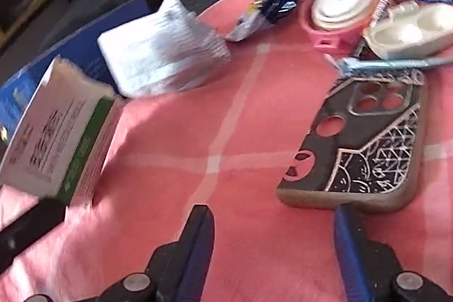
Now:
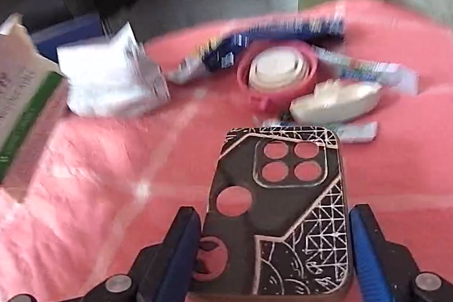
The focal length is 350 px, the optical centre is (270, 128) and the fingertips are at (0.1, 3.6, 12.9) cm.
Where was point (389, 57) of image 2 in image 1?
out of view
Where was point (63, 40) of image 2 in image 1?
[108, 26]
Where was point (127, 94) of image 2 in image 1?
[183, 64]
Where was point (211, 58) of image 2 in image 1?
[269, 8]
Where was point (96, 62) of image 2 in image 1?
[143, 35]
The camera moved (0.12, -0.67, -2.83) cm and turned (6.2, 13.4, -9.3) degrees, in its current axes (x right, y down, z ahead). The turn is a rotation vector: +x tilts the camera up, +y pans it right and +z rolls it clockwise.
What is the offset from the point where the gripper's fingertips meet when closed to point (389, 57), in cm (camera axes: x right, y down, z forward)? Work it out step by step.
Match in image 1: out of view, so can't triangulate
Depth by eye ≈ 23.9 cm
Right of the camera ≈ 8.6 cm
Down from the camera ≈ -5.1 cm
Offset = (right, down, depth) - fingertips = (8.6, -5.1, 23.9) - (0.1, 3.6, 12.9) = (8.5, -8.7, 11.0) cm
Would closing now pinch that exact spot? no
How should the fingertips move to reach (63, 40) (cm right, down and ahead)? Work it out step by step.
Match in image 1: (108, 26)
Lens distortion: too large to triangulate
Depth by eye ≈ 27.2 cm
Right of the camera ≈ -18.9 cm
Down from the camera ≈ -8.1 cm
Offset = (right, down, depth) - fingertips = (-18.9, -8.1, 27.2) - (0.1, 3.6, 12.9) = (-19.0, -11.7, 14.3) cm
Would closing now pinch that exact spot? no
